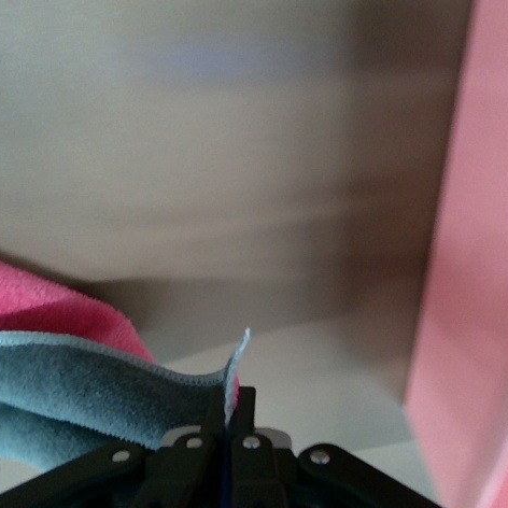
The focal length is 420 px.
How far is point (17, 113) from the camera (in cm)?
17.4
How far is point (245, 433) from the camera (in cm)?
12.4
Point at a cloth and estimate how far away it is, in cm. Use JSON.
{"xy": [39, 376], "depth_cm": 18.5}
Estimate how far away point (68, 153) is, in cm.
18.6
